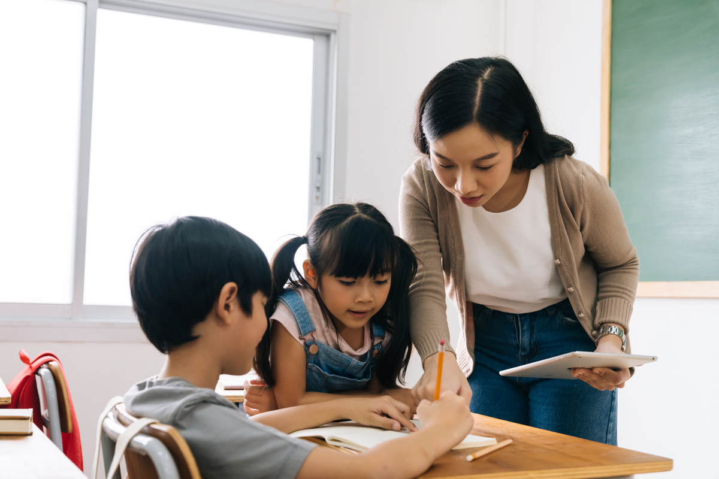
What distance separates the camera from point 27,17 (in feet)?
9.12

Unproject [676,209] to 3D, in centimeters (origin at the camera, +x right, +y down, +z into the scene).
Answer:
(118, -11, 234)

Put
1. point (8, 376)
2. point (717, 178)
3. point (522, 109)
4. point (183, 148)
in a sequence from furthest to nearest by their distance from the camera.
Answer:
point (183, 148) > point (8, 376) > point (717, 178) > point (522, 109)

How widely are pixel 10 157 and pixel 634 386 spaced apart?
2804 millimetres

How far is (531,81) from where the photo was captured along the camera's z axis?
3232 millimetres

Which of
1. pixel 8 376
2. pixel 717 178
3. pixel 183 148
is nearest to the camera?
pixel 717 178

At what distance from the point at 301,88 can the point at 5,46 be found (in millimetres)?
1341

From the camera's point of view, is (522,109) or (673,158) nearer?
(522,109)

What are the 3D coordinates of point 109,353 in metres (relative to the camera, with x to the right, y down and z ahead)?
(-1.09, 0.50, 2.74)

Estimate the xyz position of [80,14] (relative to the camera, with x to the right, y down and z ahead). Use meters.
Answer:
(-1.26, -1.02, 2.83)

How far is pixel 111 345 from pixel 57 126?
1.01m

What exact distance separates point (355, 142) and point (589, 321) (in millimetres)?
2001

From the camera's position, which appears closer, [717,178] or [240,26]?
[717,178]

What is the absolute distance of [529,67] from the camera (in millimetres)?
3262

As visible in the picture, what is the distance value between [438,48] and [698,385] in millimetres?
2026

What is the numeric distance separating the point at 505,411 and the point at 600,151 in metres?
1.68

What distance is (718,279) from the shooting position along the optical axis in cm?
215

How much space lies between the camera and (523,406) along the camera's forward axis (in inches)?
54.7

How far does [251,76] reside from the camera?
315cm

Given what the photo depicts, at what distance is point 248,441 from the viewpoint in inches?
29.9

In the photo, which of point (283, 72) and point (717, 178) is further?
point (283, 72)

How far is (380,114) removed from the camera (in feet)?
10.5

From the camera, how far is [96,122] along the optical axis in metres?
2.86
